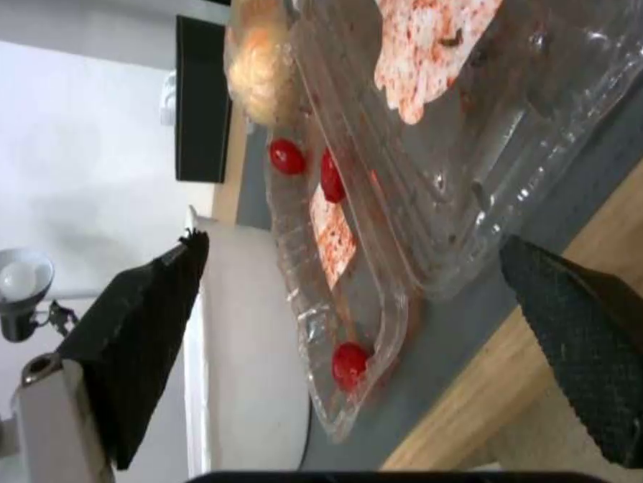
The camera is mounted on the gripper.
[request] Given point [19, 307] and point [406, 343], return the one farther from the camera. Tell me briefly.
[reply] Farther: point [19, 307]
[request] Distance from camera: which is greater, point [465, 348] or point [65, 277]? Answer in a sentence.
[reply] The farther one is point [65, 277].
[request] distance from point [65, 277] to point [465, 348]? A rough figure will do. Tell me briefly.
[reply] Looks like 105cm.
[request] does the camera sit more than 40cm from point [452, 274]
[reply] No.
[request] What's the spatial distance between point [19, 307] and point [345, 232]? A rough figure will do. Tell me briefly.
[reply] Around 81cm.
